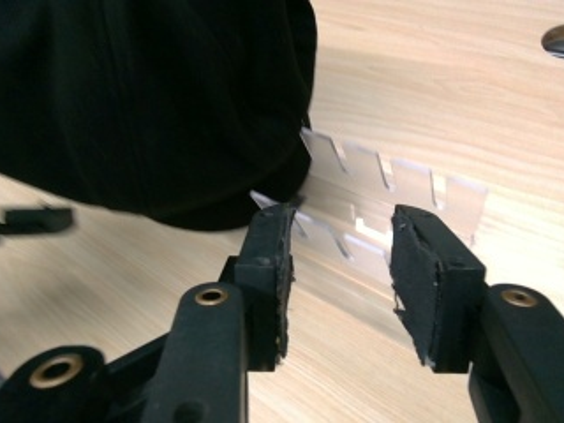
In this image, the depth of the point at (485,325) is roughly 67 millimetres.
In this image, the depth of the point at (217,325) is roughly 63 millimetres.
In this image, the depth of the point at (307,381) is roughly 270 millimetres.
